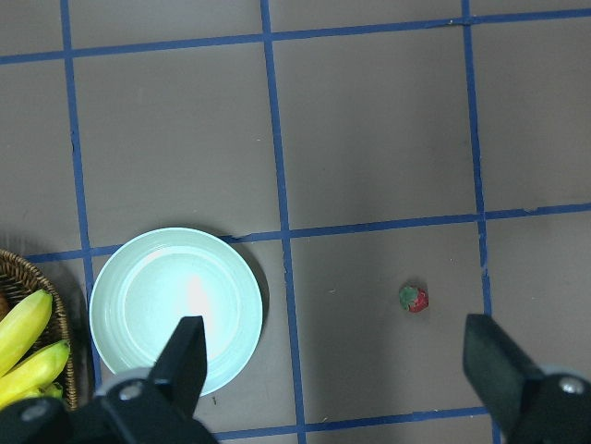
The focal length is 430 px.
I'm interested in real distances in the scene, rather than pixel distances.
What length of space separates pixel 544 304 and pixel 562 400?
498 millimetres

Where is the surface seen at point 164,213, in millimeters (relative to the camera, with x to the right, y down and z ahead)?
(-163, -8, 511)

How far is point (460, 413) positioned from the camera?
52.6 centimetres

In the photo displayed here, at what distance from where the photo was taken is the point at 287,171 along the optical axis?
1.686 ft

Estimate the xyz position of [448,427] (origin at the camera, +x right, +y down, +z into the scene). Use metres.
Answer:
(0.177, 0.253, 0.526)

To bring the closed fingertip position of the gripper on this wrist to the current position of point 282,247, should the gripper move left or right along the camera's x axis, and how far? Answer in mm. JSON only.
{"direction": "left", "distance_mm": 36}

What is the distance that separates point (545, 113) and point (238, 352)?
463 millimetres

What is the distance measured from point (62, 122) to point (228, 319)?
0.30 m

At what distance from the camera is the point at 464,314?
52.4 centimetres

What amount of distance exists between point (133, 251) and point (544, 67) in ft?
1.75

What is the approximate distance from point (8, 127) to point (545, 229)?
0.65 metres

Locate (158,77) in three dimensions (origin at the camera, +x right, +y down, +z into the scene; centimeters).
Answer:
(-17.0, -16.8, 50.8)

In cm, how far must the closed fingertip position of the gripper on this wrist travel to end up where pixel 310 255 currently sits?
35.8

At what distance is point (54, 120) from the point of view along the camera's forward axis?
50.6cm

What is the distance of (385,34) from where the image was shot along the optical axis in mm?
513

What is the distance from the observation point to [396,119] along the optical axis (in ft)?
1.69

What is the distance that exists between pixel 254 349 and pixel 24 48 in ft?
1.45

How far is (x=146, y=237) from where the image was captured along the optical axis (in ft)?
1.60

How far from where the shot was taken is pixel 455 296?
0.52 metres

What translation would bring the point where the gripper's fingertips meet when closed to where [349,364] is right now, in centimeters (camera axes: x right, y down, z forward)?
(4.5, 13.6, 36.2)

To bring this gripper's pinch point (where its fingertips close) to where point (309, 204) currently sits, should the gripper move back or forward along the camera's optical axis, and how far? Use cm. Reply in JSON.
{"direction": "forward", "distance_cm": 35.6}

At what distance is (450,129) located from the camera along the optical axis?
0.52 meters
